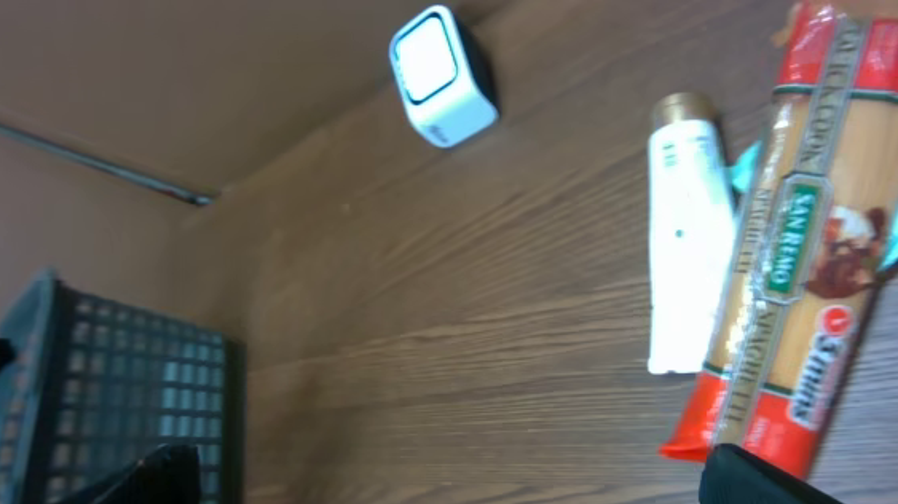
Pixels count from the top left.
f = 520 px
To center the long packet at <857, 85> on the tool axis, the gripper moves 239 millimetres to the right and 53 millimetres up.
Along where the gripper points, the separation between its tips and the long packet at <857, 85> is 252 millimetres.
